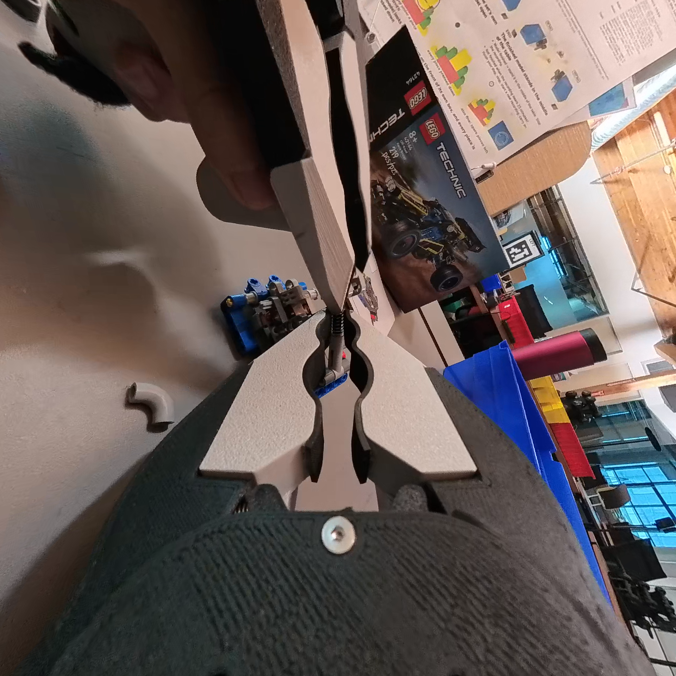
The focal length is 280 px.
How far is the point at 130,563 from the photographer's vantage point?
0.049 m

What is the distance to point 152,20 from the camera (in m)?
0.073

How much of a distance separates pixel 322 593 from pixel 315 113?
0.380 feet

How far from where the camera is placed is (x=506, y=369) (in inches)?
14.30

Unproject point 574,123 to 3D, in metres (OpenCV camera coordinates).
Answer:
(0.318, -0.288, 0.381)

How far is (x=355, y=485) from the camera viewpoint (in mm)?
200

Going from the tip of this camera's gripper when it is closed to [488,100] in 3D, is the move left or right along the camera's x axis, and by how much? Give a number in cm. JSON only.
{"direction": "right", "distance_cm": 20.1}

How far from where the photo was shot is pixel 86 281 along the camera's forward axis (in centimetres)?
11.4

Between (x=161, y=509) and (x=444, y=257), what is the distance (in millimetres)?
361

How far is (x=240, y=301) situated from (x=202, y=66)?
95 millimetres

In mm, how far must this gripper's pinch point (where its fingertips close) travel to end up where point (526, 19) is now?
515

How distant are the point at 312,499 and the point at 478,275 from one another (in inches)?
12.39

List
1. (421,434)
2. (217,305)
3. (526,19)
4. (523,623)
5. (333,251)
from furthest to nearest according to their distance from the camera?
(526,19) → (217,305) → (333,251) → (421,434) → (523,623)

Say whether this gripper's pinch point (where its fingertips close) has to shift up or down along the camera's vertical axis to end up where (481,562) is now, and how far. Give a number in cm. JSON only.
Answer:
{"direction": "down", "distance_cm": 5.1}

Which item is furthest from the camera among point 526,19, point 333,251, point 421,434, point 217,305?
point 526,19

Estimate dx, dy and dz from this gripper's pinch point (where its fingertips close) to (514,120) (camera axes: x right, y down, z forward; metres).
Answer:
(0.237, -0.277, 0.228)

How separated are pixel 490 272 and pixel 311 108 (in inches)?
12.82

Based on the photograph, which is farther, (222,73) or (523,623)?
(222,73)

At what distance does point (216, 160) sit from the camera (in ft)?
0.310

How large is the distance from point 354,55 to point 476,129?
36.2 centimetres

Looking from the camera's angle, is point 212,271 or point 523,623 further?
point 212,271

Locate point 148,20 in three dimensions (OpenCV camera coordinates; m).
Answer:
(-0.049, -0.083, 0.074)

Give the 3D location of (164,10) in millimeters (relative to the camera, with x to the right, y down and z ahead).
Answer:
(-44, -83, 72)

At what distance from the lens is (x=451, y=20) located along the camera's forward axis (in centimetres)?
37.1

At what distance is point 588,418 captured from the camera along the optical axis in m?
1.955

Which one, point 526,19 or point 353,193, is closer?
point 353,193

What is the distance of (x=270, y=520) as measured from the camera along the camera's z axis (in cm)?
5.1
